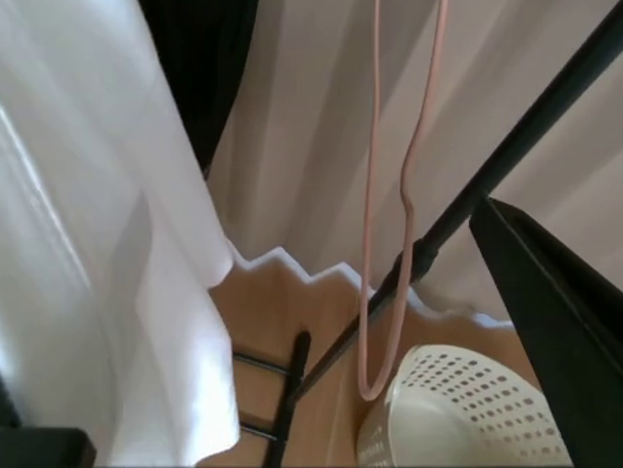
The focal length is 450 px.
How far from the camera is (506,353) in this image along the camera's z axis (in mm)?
1431

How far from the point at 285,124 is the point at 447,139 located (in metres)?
0.323

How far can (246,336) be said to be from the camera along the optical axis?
126.2cm

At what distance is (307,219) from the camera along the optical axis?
1.197 meters

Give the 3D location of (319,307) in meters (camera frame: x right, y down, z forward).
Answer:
(0.024, 0.222, 1.364)

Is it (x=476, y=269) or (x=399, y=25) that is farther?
(x=476, y=269)

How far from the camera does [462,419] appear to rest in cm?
121.7

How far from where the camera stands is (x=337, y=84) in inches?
33.85

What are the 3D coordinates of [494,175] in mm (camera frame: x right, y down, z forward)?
(140, -45, 356)

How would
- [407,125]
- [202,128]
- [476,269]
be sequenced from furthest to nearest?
1. [476,269]
2. [407,125]
3. [202,128]

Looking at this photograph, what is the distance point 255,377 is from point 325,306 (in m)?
0.305

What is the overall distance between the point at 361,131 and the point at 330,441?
2.597 feet

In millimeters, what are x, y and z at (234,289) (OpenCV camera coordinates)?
(-229, 166, 1328)

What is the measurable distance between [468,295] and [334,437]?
0.537 metres

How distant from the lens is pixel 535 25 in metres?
0.686

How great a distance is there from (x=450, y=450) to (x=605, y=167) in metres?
0.797

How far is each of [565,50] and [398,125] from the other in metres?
0.280

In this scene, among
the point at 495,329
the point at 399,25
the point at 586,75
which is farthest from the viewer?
the point at 495,329

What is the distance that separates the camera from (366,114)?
33.48 inches

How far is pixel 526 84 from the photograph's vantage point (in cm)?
74.7

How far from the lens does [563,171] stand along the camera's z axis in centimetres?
87.8

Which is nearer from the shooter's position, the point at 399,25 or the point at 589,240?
the point at 399,25
